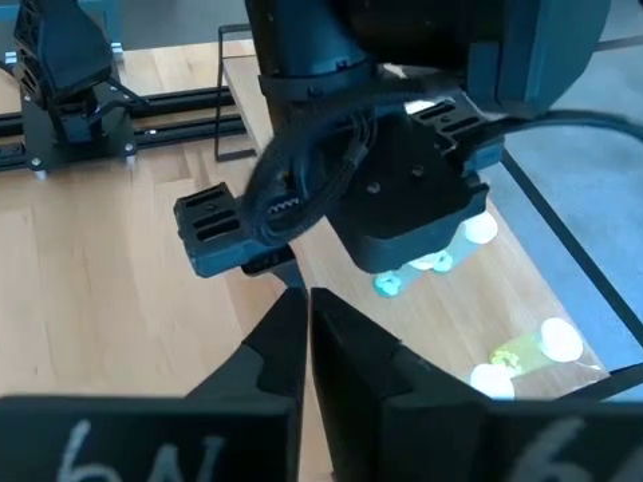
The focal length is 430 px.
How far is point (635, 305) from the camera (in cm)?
156.6
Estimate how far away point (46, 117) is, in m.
0.532
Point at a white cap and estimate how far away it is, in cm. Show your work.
Pixel: (561, 343)
Edges: (561, 319), (561, 362)
Apparent span = 362 − 319 = 43 px
Real span ≈ 2.8 cm
Distance = focal length × real span / apparent span = 430 × 2.8 / 43 = 28.0 cm
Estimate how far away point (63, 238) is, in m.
0.487
